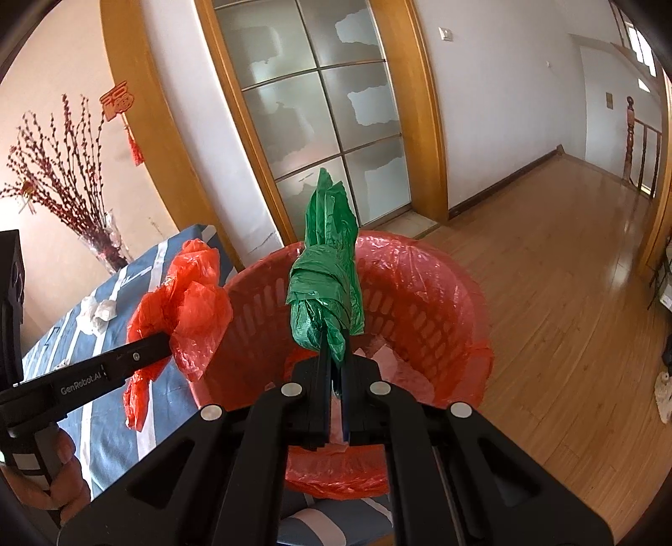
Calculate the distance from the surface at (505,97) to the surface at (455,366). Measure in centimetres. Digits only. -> 216.6
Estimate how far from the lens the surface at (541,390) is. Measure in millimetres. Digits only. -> 666
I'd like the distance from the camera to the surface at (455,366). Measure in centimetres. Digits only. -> 20.2
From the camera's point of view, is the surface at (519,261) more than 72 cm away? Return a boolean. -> True
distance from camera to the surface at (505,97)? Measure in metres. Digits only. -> 1.311
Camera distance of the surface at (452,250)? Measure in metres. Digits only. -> 1.373
